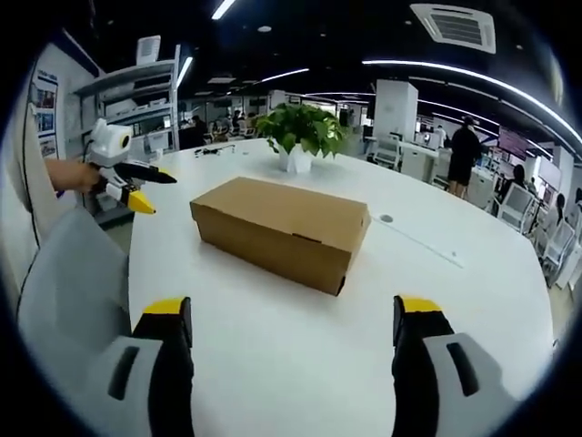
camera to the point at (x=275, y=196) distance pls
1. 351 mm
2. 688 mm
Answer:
1
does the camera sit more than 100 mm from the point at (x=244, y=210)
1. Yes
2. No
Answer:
1
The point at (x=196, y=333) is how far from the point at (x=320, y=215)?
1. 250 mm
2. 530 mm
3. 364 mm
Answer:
1
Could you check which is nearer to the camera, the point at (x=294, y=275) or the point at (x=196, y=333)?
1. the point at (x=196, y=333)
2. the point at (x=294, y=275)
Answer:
1
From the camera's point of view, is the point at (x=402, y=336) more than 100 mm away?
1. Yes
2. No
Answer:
2
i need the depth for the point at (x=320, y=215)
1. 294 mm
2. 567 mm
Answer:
1
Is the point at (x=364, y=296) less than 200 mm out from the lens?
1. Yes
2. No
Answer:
2
